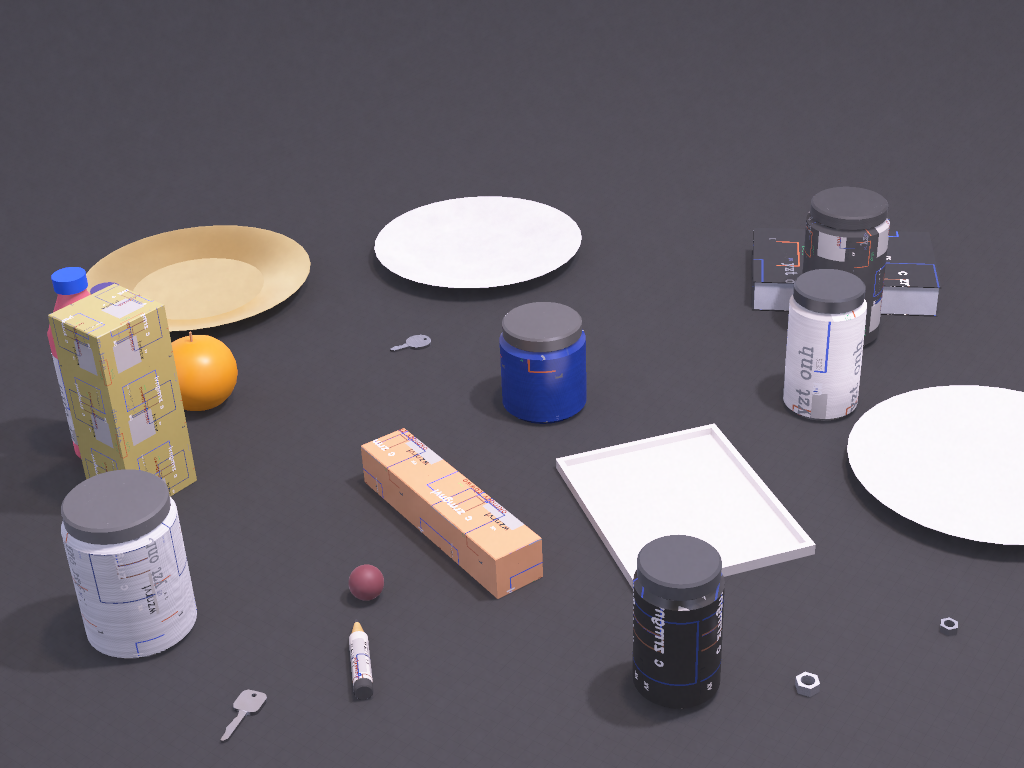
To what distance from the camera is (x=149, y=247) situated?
5.746 ft

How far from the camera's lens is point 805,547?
1226 millimetres

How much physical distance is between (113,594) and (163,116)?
1.205 metres

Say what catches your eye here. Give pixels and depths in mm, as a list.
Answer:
- key [414,343]: 1555 mm
- ball [366,582]: 1187 mm

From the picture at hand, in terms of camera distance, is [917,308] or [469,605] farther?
[917,308]

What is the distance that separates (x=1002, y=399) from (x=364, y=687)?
0.682 meters

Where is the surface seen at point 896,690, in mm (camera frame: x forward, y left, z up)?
(1092, -286, -228)

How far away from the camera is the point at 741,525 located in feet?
4.152

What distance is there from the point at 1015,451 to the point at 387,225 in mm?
784

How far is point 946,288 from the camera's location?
1.619 meters

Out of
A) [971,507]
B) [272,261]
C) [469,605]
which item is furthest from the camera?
[272,261]

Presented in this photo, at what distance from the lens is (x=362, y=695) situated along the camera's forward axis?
110.3cm

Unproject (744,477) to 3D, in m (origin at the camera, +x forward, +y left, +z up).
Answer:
(1.325, -0.210, -0.084)

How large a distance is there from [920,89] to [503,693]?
1361 mm

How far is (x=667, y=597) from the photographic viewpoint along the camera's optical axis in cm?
102.8

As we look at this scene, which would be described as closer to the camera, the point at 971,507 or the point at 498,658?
the point at 498,658

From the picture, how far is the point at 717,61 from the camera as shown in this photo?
89.33 inches

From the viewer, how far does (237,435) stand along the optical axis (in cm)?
142.4
